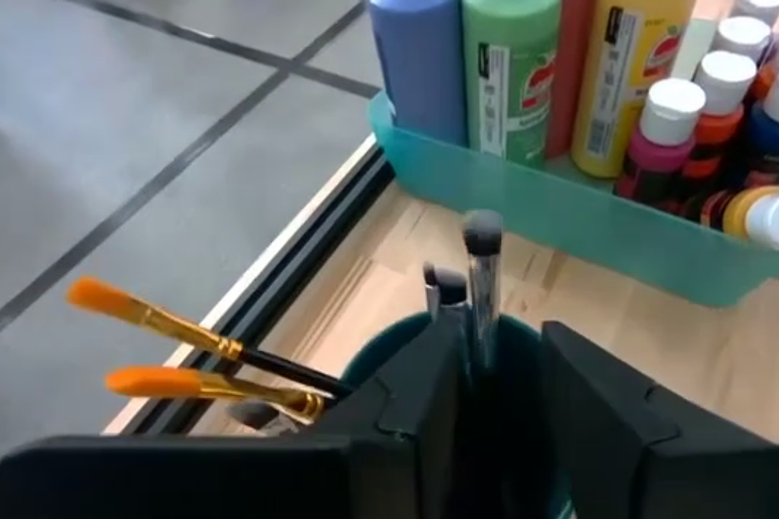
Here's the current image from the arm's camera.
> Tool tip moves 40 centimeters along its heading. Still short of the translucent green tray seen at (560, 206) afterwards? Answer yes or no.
No
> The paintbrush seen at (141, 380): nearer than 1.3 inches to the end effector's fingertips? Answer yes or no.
No
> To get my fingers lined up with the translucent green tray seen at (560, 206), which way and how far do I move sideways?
Right: 47 millimeters
